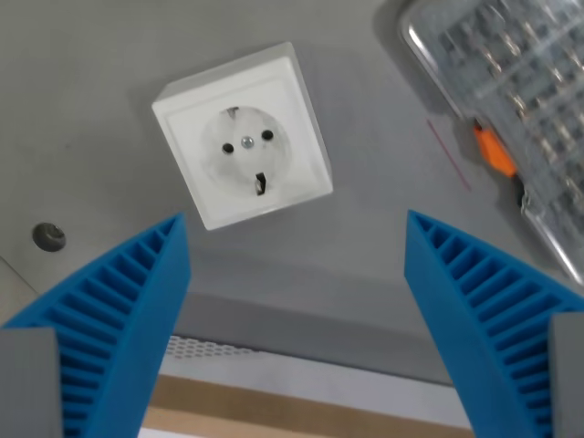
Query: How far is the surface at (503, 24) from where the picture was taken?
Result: 9.6 inches or so.
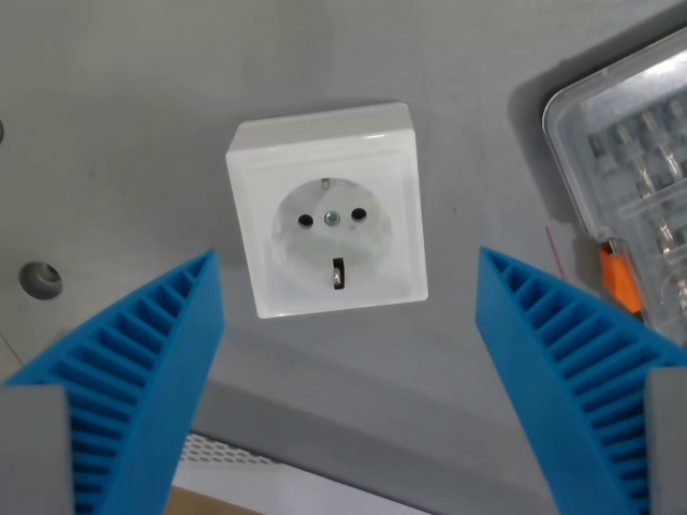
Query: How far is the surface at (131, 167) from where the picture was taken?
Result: 10.0 inches or so.
